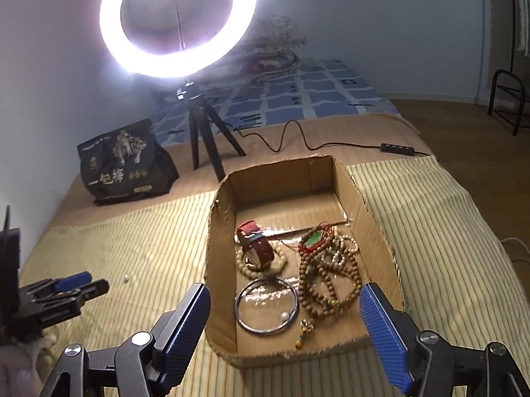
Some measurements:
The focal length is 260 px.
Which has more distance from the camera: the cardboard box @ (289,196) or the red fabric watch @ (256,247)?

the cardboard box

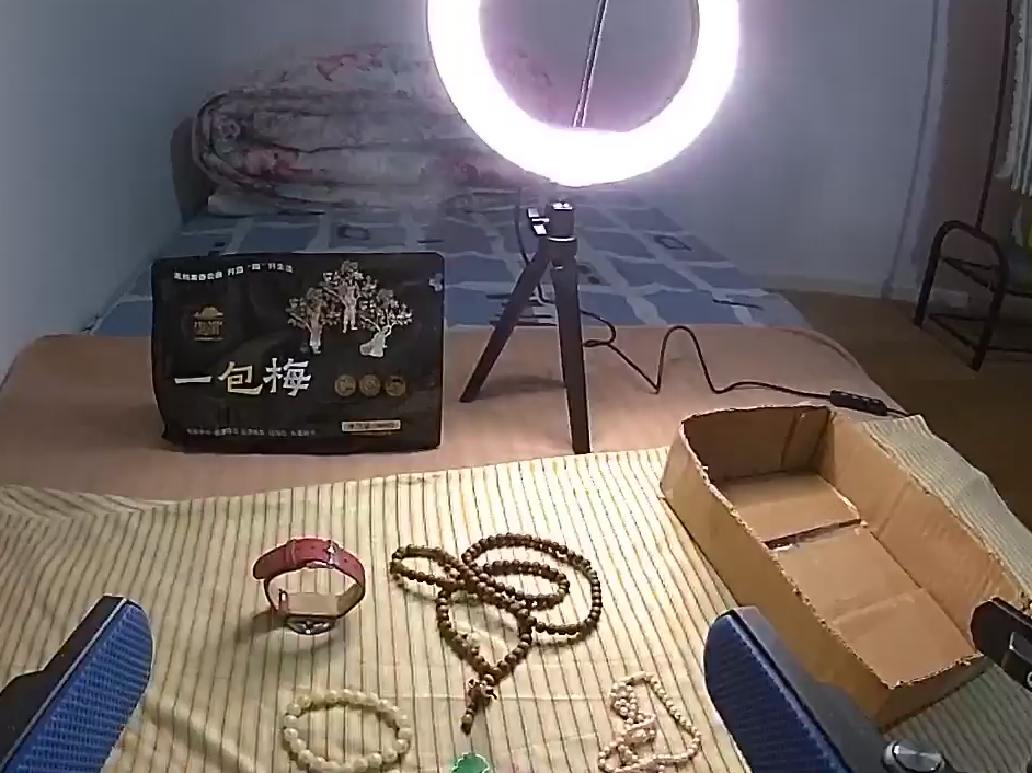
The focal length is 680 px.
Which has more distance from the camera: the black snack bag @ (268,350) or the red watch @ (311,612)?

the black snack bag

